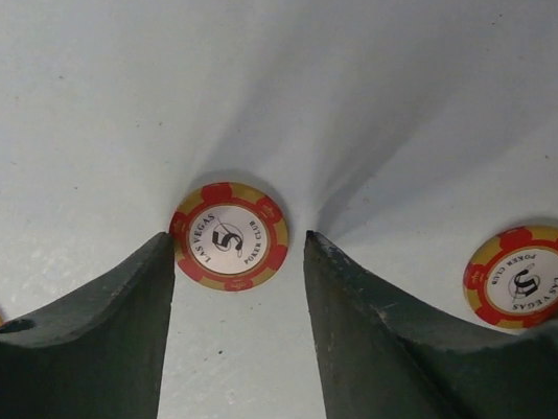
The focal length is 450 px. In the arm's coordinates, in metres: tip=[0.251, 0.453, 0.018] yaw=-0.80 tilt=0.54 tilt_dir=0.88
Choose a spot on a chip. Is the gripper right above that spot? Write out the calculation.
Chip: pixel (228, 229)
Going straight down, the gripper lands at: (238, 239)
Gap right in the picture ≈ -0.004 m
Gap up in the picture ≈ 0.003 m
Picture right, in the arm's axes = (cos(yaw), sin(yaw)) = (cos(-0.80), sin(-0.80)) = (0.697, -0.717)
Picture up, in the arm's axes = (-sin(yaw), cos(yaw)) = (0.717, 0.697)
Move = gap right * picture right + gap up * picture up = -0.004 * (0.697, -0.717) + 0.003 * (0.717, 0.697) = (-0.001, 0.005) m
New position = tip + move = (0.251, 0.453) + (-0.001, 0.005) = (0.250, 0.458) m
Length of the move = sqrt((-0.001)^2 + 0.005^2) = 0.005 m
Lined up (within 0.02 m)? 0.005 < 0.02, so yes
